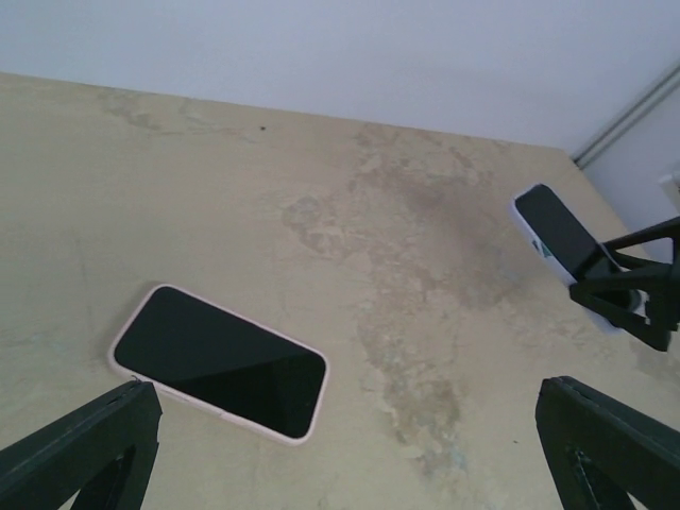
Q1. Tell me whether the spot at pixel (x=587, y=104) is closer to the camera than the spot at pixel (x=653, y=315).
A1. no

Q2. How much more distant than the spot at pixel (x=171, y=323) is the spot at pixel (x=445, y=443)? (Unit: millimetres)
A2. 46 millimetres

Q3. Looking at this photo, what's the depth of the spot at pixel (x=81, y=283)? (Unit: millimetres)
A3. 302 millimetres

